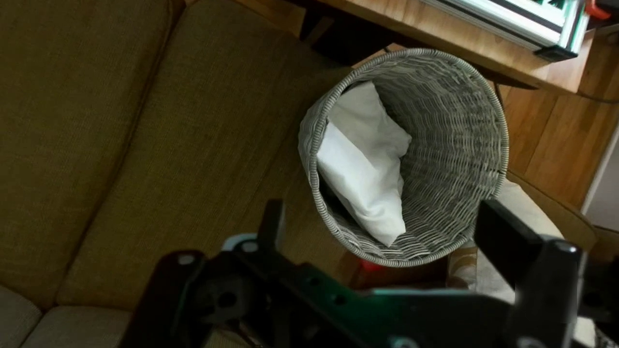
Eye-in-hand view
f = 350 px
**Question:** What distance is there between the surface at (350, 223) and the surface at (575, 256)? Answer in centimetres. A rough figure will do.
**Answer:** 42 centimeters.

**Question:** Does the surface at (350, 223) or the surface at (76, 297) sit farther from the camera?
**Answer:** The surface at (76, 297).

**Question:** What depth would a depth sensor at the camera report for the surface at (546, 77)? Answer in centimetres. A rough figure will do.
**Answer:** 50 centimeters.

